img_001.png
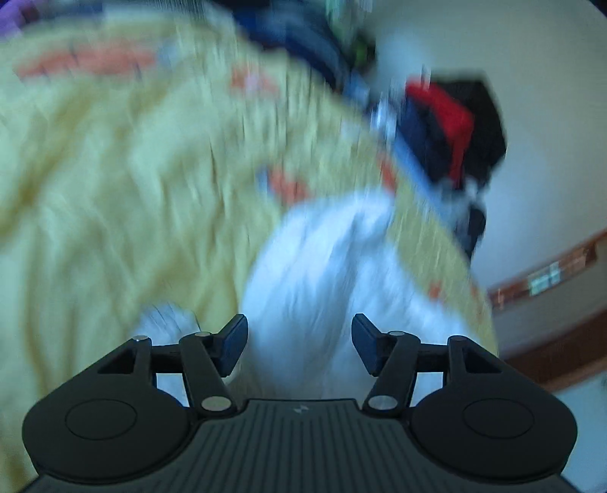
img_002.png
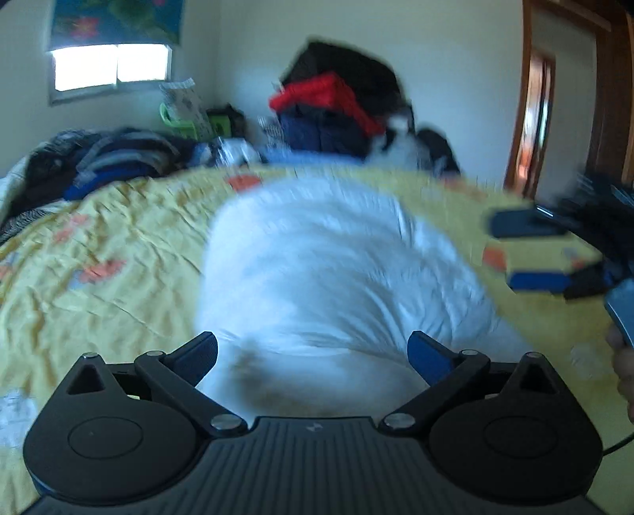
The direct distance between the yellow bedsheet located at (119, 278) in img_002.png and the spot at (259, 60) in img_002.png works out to two hundred fifty-eight centimetres.
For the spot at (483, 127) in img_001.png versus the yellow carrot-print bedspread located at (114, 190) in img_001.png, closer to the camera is the yellow carrot-print bedspread located at (114, 190) in img_001.png.
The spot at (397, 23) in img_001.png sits one hundred eighty-eight centimetres from the camera.
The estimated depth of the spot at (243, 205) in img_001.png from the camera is twenty-seven centimetres.
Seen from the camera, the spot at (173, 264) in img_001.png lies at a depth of nineteen centimetres.
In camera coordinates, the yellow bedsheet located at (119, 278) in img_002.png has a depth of thirty-two centimetres.
